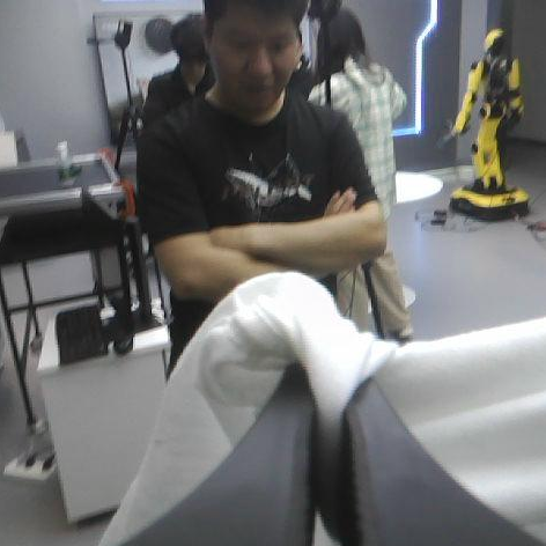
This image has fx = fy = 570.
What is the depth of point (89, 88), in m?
4.827
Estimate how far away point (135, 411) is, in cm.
197.3
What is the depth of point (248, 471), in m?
0.076
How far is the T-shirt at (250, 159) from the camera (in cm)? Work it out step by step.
Actual size ~ 43.3 cm
Edge pixels: (138, 177), (357, 143)
Size in the image = sqrt((357 - 138)**2 + (177 - 143)**2) = 222 px
Distance from the camera = focal length * actual size / size in the image = 570 * 43.3 / 222 = 111.2 cm
